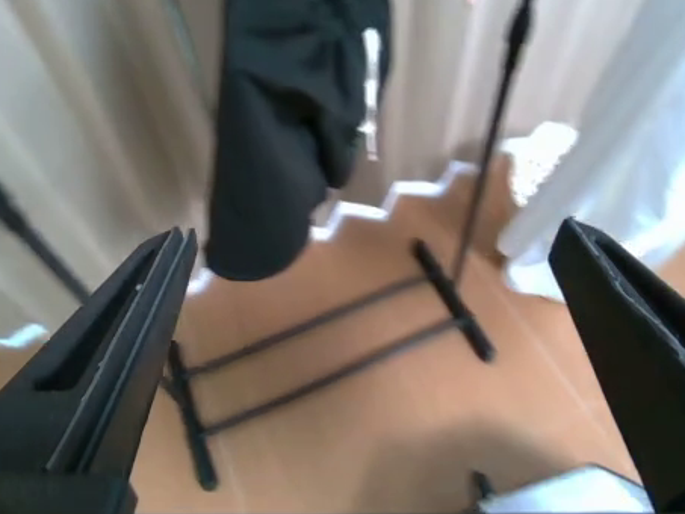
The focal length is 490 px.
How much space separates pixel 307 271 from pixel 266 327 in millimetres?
216

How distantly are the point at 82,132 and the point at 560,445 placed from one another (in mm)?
1271

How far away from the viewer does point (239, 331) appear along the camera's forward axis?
1411mm

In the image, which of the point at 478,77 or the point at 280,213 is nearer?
the point at 280,213

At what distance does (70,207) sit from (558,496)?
3.755 feet

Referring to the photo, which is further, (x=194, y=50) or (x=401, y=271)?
(x=401, y=271)

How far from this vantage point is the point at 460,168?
1.68 meters

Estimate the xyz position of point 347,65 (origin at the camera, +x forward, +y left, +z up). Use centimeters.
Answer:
(54.9, -0.5, 21.2)

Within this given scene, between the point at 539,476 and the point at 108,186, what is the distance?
1186 mm

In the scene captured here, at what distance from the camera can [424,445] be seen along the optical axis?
1.21 m

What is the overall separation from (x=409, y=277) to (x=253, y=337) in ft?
1.60

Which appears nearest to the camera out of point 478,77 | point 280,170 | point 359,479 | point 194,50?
point 280,170

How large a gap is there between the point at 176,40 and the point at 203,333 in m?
0.80

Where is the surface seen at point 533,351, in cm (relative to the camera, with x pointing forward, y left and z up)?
(132.9, -51.0, -25.4)

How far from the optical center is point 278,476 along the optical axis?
118.3 cm

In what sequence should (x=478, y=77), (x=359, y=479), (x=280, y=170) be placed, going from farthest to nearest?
(x=478, y=77)
(x=359, y=479)
(x=280, y=170)

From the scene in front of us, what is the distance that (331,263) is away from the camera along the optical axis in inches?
60.08

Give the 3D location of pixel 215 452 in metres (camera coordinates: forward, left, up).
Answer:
(1.227, 0.320, -0.492)

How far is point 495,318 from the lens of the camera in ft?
4.56

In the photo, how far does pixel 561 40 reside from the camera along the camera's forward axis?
4.561 feet

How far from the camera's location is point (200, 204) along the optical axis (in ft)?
4.13

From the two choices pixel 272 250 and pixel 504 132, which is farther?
pixel 504 132

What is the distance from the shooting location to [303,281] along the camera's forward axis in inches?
58.85
